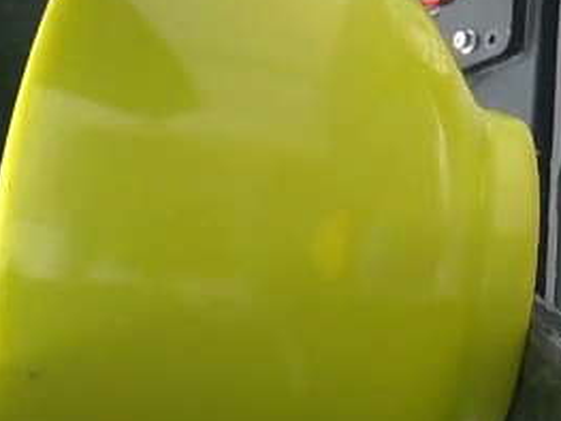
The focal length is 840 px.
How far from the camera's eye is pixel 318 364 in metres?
0.089

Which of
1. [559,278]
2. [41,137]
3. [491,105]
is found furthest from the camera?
[491,105]

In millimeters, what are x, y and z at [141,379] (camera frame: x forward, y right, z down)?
(84, -14, 17)

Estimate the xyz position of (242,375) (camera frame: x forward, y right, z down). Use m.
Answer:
(0.087, -0.004, 0.017)

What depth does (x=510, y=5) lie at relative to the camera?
425mm

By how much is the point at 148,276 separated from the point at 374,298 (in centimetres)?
2.5

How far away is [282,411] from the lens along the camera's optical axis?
3.48 inches

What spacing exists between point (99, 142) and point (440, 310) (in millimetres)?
42

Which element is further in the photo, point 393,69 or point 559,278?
point 559,278

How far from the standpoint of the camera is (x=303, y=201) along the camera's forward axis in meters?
0.089

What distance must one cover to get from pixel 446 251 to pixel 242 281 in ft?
0.083

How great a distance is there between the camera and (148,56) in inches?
3.43

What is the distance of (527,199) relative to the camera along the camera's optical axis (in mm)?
107

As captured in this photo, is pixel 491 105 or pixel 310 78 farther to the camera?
pixel 491 105

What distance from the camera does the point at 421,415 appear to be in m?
0.098

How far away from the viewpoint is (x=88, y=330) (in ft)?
0.271

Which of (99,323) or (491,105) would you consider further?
(491,105)

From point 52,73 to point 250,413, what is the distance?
40 millimetres

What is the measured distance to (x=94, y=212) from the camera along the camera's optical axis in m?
0.083

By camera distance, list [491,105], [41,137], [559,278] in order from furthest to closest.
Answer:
[491,105], [559,278], [41,137]

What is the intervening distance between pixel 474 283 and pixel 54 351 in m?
0.049

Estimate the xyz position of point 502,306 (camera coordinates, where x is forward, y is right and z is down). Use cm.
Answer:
(10.3, 2.7, 1.2)
